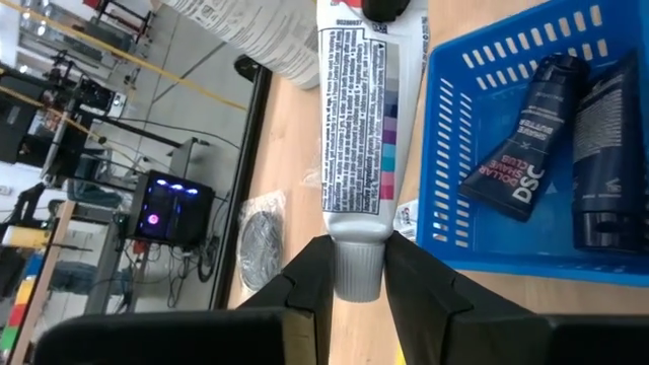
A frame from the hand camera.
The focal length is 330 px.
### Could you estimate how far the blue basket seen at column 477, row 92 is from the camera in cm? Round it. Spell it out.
Twenty-five centimetres

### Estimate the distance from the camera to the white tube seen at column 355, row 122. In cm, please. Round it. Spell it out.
Nine centimetres

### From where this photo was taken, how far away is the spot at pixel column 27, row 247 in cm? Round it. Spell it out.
One hundred ninety-eight centimetres

